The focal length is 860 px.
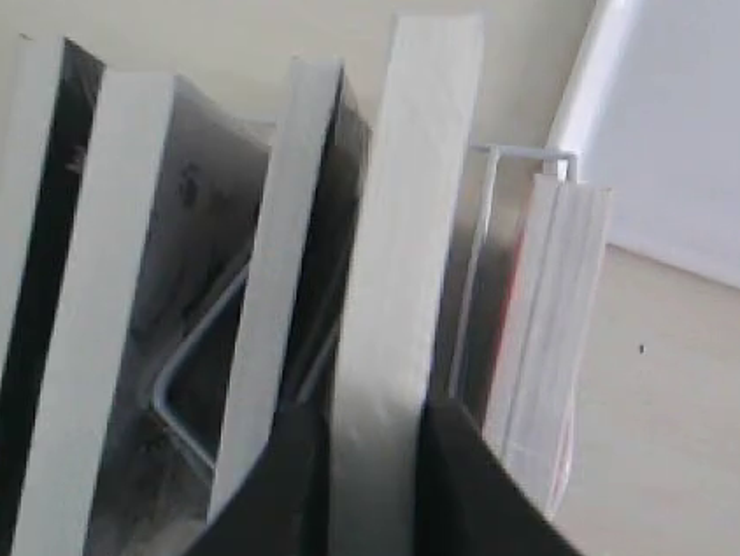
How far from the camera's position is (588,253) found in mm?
191

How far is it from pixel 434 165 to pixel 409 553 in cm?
4.8

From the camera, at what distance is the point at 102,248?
0.201 m

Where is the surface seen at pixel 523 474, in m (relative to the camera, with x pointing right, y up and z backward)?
(0.033, -0.043, -0.191)

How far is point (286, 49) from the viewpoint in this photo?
0.411 meters

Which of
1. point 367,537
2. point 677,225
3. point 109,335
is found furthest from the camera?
point 677,225

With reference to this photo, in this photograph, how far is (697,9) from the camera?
389mm

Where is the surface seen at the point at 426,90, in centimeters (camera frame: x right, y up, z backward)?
(0.7, 2.4, -11.1)

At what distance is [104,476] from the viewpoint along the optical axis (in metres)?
0.205

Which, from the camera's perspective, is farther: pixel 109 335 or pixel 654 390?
pixel 654 390

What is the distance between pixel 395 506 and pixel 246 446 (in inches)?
3.50

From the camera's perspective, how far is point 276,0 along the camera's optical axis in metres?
0.412

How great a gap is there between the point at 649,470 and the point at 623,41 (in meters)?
0.193

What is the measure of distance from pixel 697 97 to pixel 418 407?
1.080 ft

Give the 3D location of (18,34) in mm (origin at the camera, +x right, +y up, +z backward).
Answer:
(-175, 122, -429)

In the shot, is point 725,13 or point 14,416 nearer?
point 14,416

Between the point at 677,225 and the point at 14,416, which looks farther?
the point at 677,225

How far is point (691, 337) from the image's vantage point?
0.387 m

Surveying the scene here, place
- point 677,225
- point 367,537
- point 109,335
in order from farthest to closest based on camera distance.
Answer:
point 677,225
point 109,335
point 367,537

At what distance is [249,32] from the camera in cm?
41.3

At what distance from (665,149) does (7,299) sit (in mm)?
292

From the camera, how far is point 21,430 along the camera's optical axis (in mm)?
213
